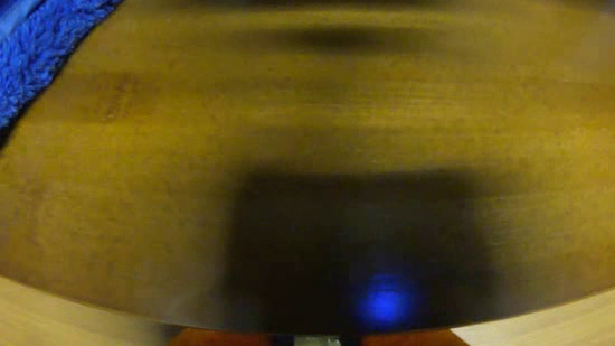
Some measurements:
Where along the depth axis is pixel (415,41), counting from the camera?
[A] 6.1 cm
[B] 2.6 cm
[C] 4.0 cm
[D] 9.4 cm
D
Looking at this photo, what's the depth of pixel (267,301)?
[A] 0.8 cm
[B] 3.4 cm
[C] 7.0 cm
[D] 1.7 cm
C
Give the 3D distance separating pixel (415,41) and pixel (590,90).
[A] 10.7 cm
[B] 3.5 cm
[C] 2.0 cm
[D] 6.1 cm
D
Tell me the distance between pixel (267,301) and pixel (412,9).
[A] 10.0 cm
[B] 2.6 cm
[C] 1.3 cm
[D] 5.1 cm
A
